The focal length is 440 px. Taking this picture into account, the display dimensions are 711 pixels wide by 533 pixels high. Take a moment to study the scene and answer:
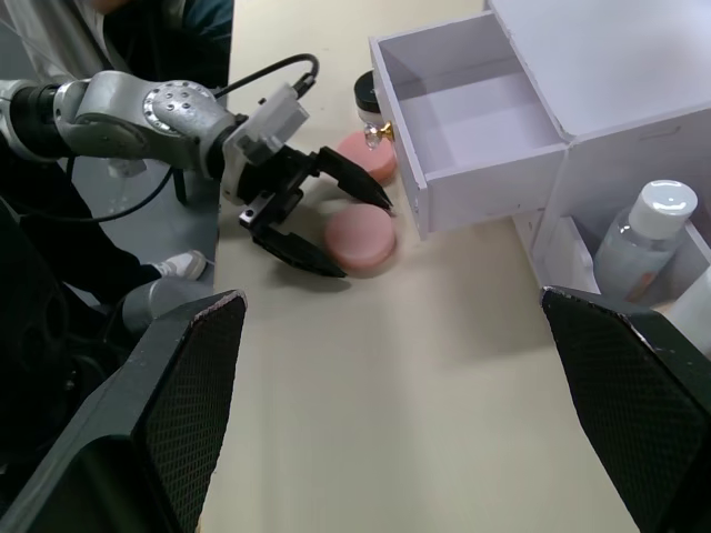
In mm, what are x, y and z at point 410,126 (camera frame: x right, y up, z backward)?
(37, 96, -306)

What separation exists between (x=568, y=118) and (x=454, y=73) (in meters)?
0.122

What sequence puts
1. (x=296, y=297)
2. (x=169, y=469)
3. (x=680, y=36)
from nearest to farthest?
1. (x=169, y=469)
2. (x=680, y=36)
3. (x=296, y=297)

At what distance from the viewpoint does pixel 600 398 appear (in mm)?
80

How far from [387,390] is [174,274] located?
3.541 ft

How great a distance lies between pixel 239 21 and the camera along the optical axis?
568mm

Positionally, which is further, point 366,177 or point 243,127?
point 366,177

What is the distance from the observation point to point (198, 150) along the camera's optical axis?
1.088ft

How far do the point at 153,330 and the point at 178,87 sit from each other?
324mm

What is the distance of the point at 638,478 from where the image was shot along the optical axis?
2.77 inches

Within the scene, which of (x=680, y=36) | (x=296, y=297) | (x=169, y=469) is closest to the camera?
(x=169, y=469)

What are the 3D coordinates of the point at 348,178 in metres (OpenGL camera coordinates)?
(-0.008, 0.069, -0.357)

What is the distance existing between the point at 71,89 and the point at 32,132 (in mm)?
51

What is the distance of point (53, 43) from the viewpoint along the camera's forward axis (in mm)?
999

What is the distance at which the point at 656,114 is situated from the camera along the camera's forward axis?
211 millimetres

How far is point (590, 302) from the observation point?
0.275 ft

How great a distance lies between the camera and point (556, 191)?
0.245 metres

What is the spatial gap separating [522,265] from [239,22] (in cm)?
48.7

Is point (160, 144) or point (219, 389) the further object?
point (160, 144)

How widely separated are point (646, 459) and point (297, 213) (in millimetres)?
332

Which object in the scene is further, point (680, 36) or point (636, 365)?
point (680, 36)

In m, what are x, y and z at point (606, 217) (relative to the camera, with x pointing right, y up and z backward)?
(0.149, 0.027, -0.261)

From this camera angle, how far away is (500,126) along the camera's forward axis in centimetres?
29.0
